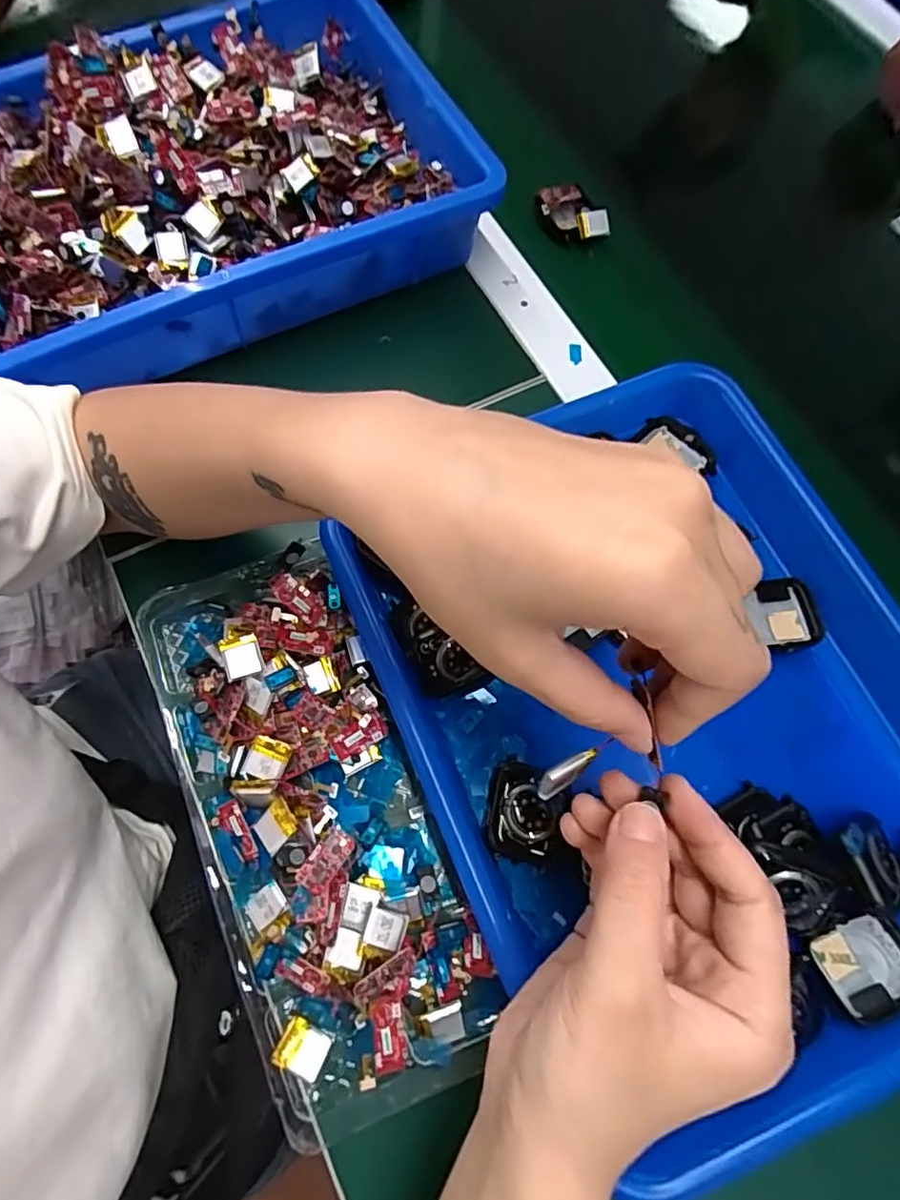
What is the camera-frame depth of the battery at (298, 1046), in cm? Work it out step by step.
Edges: (306, 1019), (279, 1070)
True span across the view ≈ 2.5 cm
Span in pixels = √((306 − 279)² + (1070 − 1019)²) = 58 px
Focal length ≈ 590 px
Depth = focal length × true span / span in pixels = 590 × 2.5 / 58 = 25.4 cm
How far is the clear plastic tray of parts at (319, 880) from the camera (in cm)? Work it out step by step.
Edges: (232, 572), (410, 1108)
True span across the view ≈ 26.8 cm
Span in pixels = √((410 − 232)² + (1108 − 572)²) = 565 px
Depth = focal length × true span / span in pixels = 590 × 26.8 / 565 = 28.0 cm
